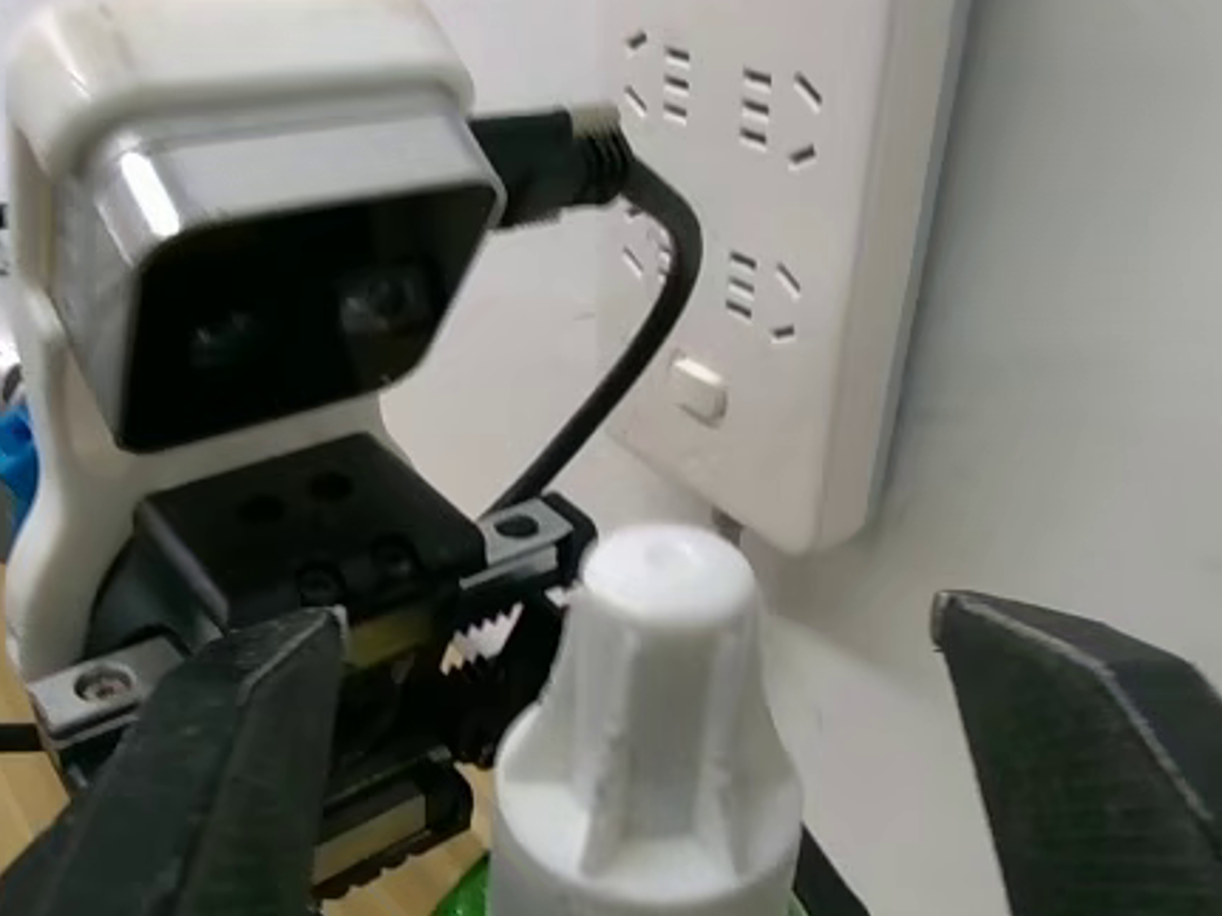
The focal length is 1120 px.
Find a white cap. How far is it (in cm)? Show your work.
Location: (647, 792)
Edge pixels: (494, 779), (800, 793)
Size in pixels = sqrt((800 - 494)**2 + (793 - 779)**2) = 306 px
True size ~ 2.8 cm
Depth = focal length * true size / size in pixels = 1120 * 2.8 / 306 = 10.2 cm
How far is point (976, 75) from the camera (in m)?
0.238
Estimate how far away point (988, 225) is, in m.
0.250
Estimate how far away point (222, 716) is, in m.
0.077
